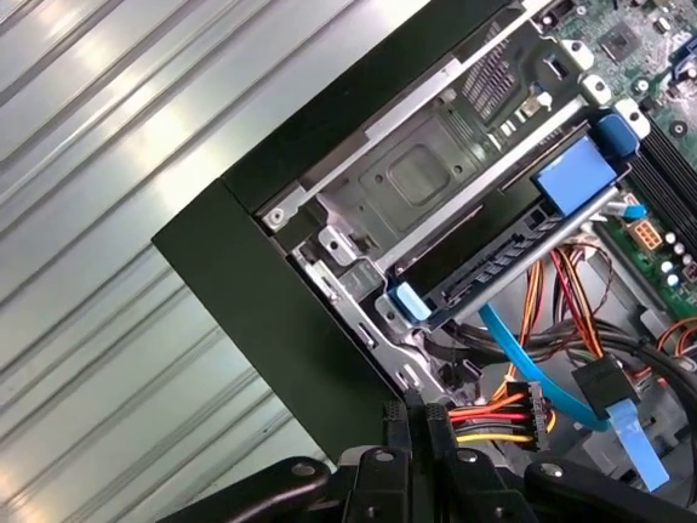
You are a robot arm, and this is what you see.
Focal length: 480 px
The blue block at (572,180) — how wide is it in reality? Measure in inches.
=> 1.1 inches
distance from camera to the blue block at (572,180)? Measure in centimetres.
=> 19.2 centimetres
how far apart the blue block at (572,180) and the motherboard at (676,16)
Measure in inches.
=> 8.9 inches
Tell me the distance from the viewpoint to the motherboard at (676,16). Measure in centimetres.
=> 32.8 centimetres
